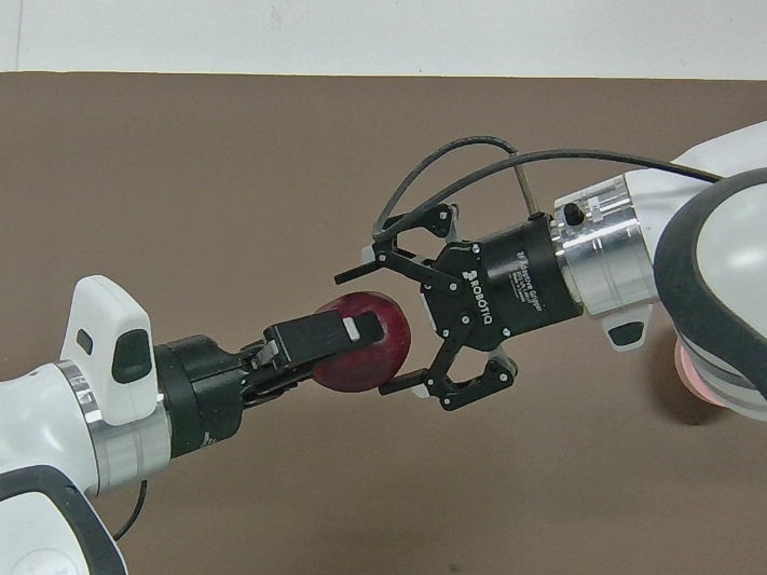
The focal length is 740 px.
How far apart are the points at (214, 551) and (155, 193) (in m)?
0.436
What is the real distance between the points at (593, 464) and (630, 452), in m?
0.044
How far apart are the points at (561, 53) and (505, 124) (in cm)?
12.3
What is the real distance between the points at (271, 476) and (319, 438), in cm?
7.2
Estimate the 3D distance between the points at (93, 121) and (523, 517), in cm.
71.2
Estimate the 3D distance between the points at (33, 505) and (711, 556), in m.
0.773
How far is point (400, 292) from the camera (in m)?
0.892
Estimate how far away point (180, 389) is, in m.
0.467
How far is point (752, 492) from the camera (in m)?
0.862
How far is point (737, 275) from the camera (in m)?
0.338
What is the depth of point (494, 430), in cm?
87.2
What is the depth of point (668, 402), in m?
0.879
